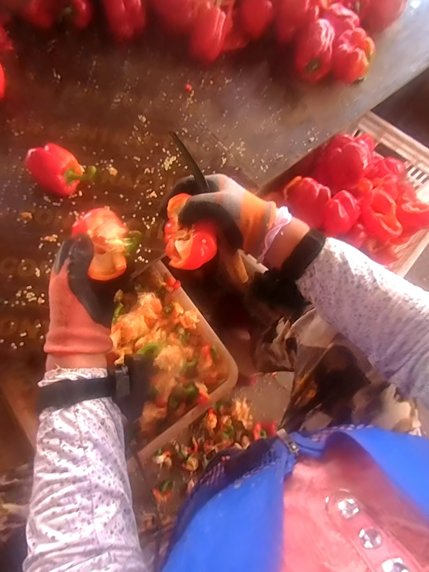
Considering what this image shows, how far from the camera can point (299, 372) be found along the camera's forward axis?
430 millimetres

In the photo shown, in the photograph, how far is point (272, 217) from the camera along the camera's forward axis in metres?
0.325

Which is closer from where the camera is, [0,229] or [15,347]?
[15,347]

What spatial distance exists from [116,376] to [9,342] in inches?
10.12

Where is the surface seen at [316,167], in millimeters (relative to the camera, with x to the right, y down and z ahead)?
(229, -267, 647)

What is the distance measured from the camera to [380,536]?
0.169 meters

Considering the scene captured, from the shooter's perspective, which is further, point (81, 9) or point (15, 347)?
point (81, 9)

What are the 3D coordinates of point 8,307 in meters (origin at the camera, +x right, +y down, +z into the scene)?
(-0.337, 0.035, 0.470)

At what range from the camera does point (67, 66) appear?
62.9cm

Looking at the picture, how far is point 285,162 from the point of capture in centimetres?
58.0

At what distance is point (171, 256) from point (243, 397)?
56.1 cm

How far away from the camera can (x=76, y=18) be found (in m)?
0.616

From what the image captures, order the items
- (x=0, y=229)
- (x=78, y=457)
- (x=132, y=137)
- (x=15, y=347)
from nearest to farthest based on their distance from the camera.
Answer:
1. (x=78, y=457)
2. (x=15, y=347)
3. (x=0, y=229)
4. (x=132, y=137)

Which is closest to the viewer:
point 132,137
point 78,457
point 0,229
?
point 78,457

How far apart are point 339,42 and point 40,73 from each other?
2.082ft

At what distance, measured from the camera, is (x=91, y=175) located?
20.64 inches

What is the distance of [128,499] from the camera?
0.968ft

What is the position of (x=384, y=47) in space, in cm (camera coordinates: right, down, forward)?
(38.9, -54.6, 65.9)

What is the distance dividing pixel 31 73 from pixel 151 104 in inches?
10.52

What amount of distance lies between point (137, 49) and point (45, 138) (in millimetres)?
300

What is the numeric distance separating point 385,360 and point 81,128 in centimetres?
66.2

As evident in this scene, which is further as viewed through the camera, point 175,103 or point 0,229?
point 175,103

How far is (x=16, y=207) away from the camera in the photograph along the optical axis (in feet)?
1.719
